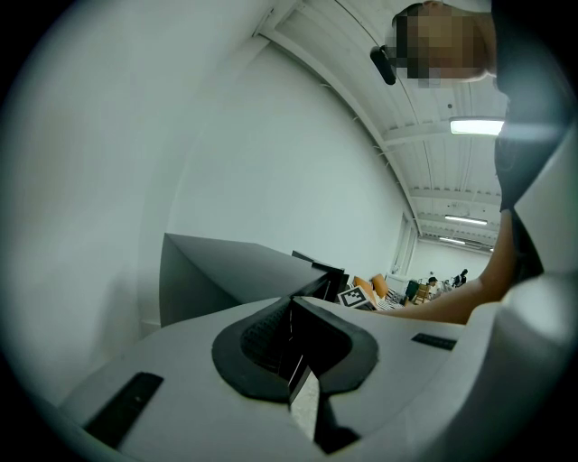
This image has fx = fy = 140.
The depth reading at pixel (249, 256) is 32 cm.
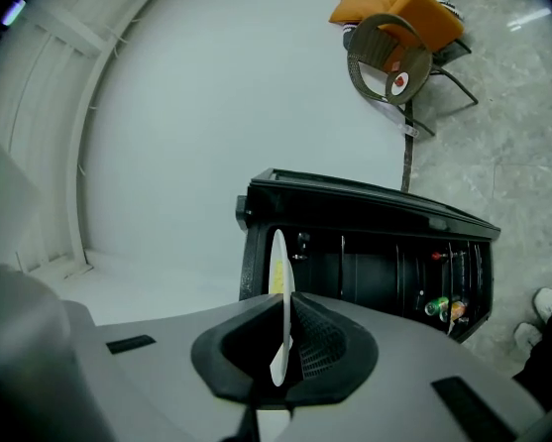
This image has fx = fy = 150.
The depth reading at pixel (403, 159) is 77 cm.
